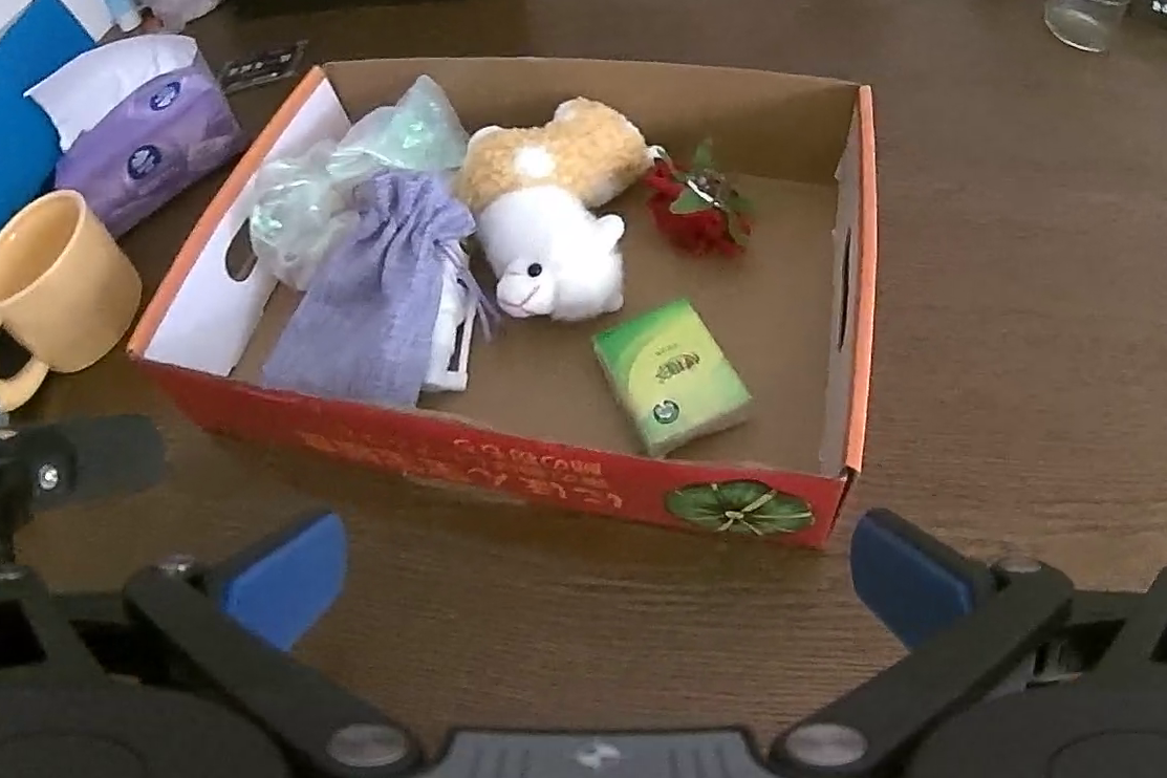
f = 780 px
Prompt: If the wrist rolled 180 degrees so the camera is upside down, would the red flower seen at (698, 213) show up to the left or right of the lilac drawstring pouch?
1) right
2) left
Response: 2)

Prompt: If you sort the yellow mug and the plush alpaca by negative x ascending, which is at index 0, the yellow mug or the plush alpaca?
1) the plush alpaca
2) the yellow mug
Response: 1)

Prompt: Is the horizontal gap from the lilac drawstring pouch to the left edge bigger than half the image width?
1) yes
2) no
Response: 2)

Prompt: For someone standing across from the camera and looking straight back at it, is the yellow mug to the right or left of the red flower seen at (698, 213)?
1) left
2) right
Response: 2)

